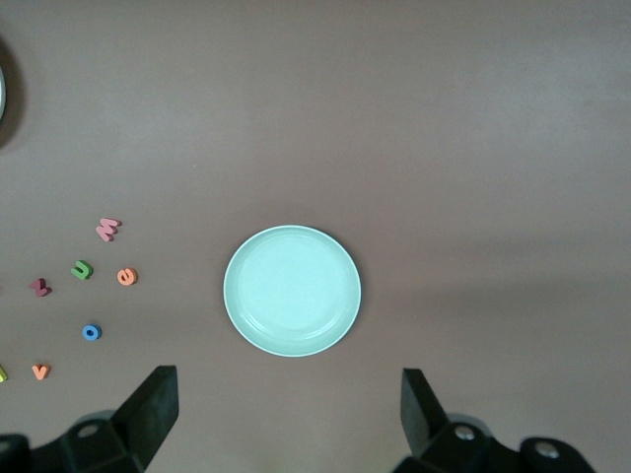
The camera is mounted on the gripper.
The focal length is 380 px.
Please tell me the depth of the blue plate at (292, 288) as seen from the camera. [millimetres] 568 millimetres.
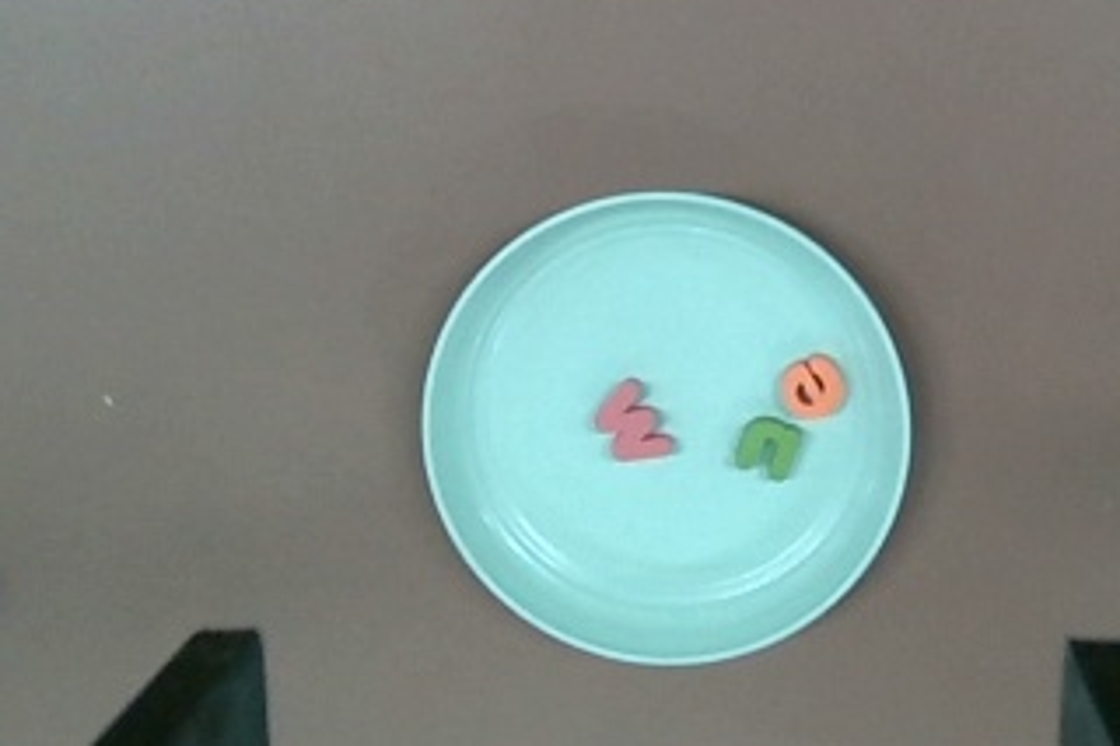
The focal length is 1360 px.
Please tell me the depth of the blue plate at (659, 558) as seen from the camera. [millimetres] 576 millimetres.
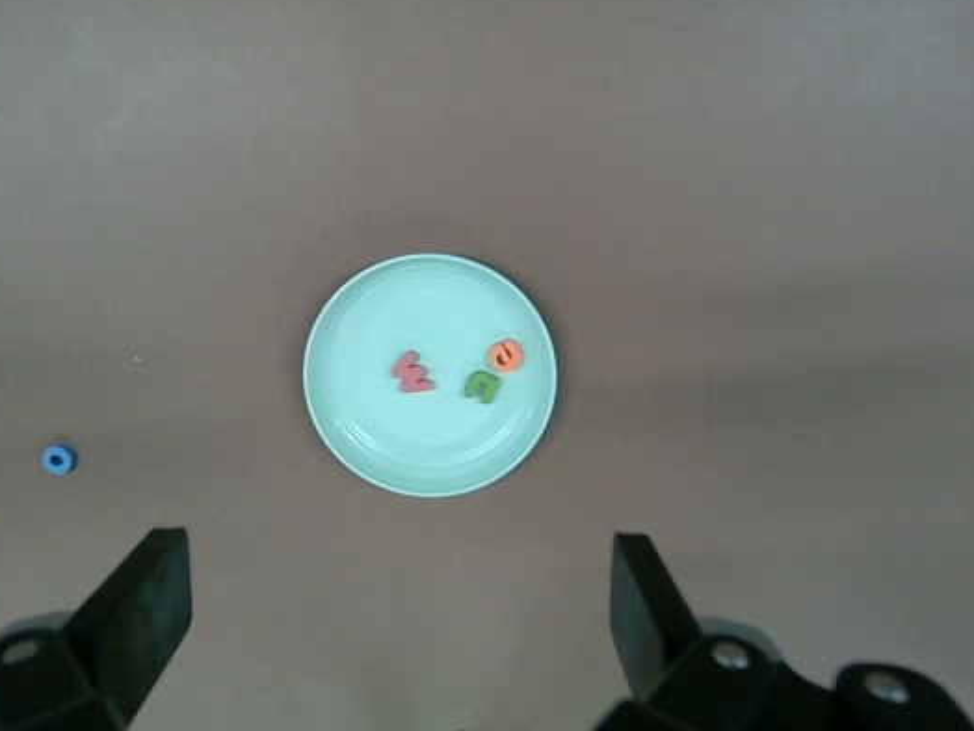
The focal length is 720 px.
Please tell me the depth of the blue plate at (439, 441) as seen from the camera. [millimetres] 593 millimetres.
